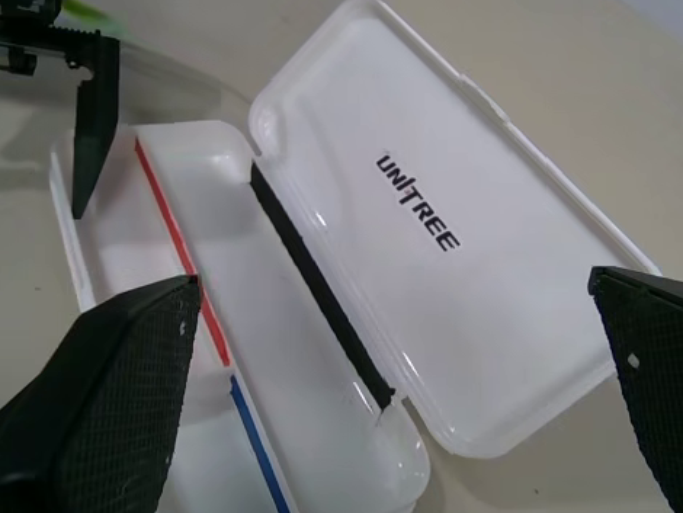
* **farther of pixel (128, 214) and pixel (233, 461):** Pixel (128, 214)
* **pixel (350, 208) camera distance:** 240 mm
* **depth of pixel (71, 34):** 241 mm
